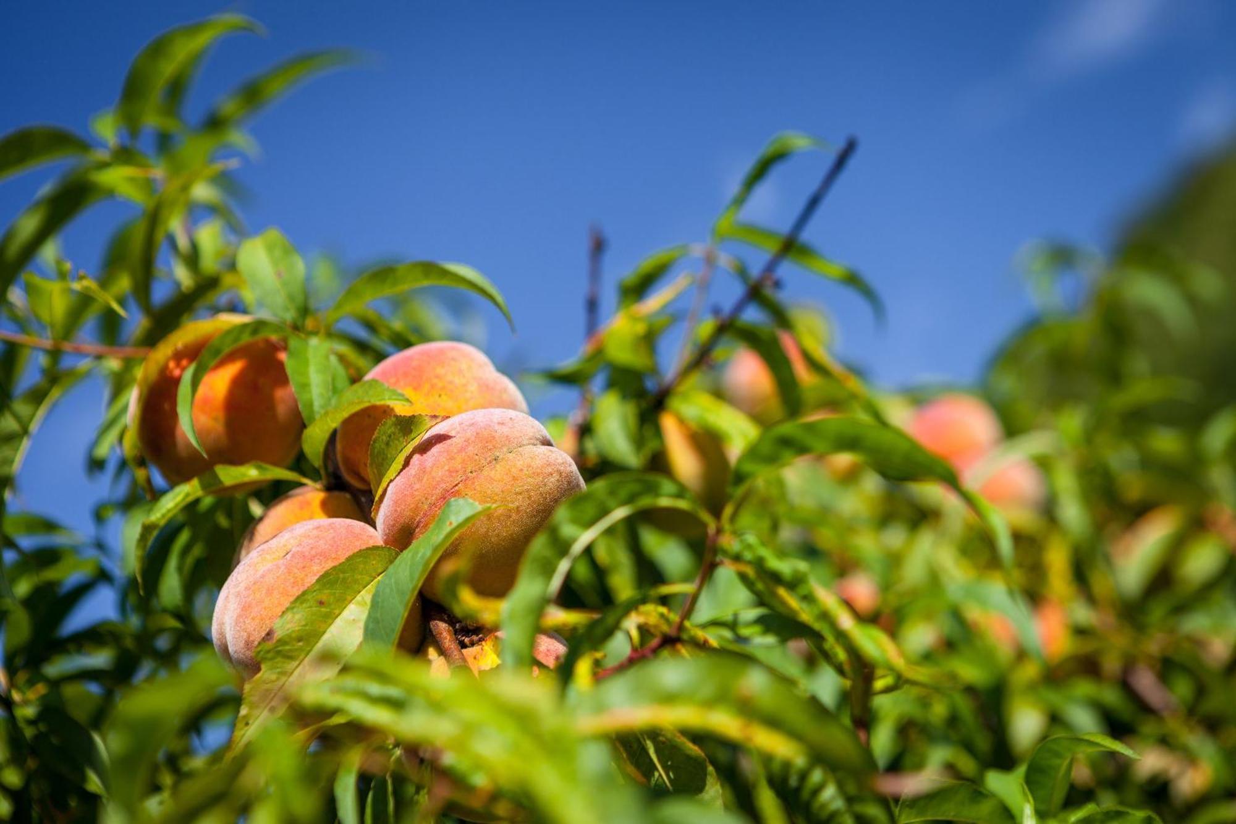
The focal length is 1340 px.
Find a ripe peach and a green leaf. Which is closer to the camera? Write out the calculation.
Ripe peach: pixel (483, 479), depth ≈ 47.9 cm
Green leaf: pixel (723, 708), depth ≈ 34.1 cm
Compare the depths: 34.1 < 47.9
Closer to the camera: green leaf
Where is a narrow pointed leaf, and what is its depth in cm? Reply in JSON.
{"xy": [313, 636], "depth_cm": 43.8}
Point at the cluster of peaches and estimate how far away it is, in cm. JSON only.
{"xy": [334, 520], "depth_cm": 50.4}
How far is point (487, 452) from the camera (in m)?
0.485
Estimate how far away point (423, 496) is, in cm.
48.0
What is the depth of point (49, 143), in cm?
64.5
